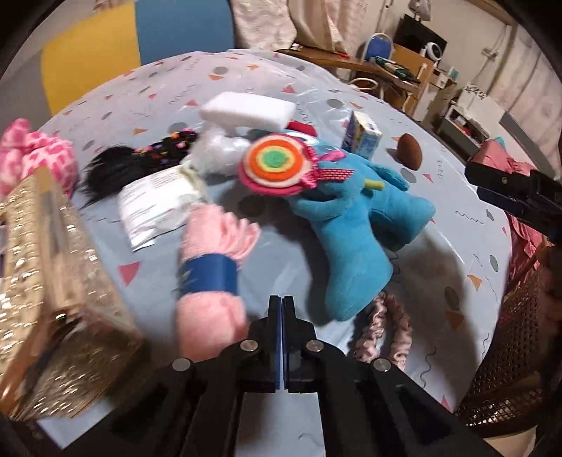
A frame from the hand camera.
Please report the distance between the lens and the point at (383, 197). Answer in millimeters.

178

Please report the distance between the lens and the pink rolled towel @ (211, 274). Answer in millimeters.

132

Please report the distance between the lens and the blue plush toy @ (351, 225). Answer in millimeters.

162

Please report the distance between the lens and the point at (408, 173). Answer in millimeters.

284

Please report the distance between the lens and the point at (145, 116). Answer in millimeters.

285

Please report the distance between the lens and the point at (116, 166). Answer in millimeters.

185

